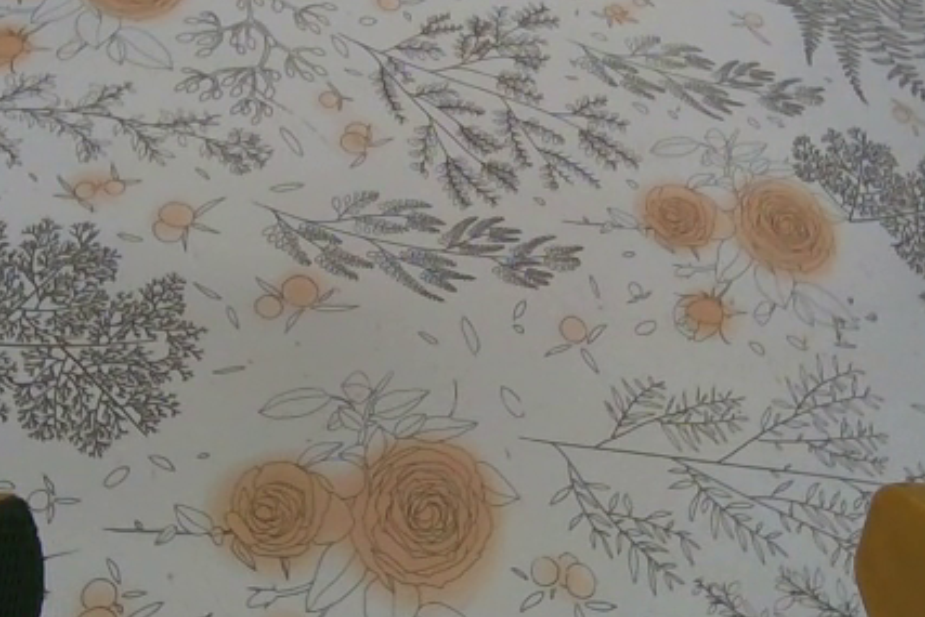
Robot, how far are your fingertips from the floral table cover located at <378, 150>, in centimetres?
It's 21.9 centimetres.
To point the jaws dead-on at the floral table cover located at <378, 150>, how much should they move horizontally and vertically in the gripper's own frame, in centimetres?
The gripper should go 2.2 centimetres to the left and 3.8 centimetres down.
